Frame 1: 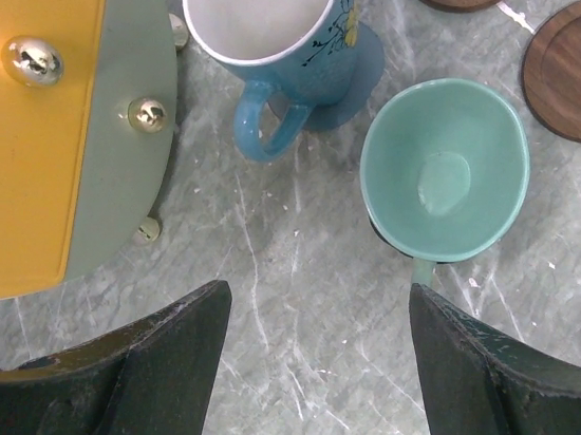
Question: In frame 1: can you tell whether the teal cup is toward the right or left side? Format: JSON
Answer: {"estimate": "right"}

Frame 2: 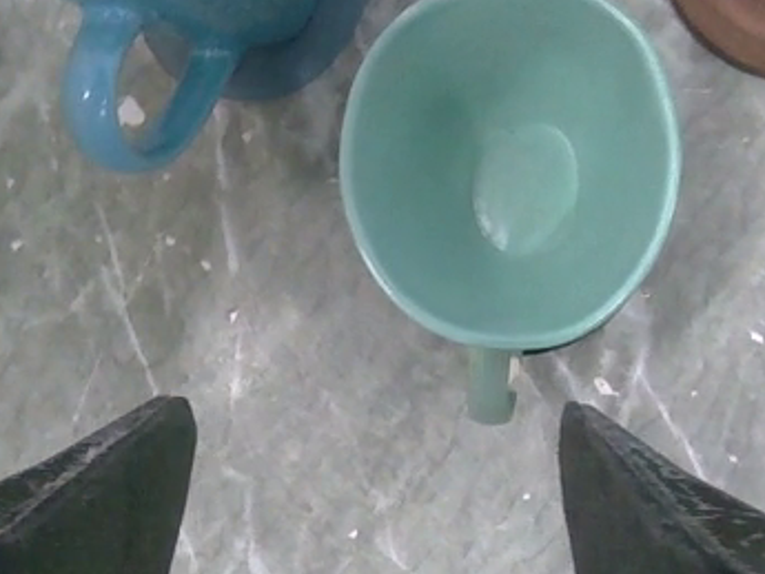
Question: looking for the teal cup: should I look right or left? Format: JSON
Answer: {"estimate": "right"}

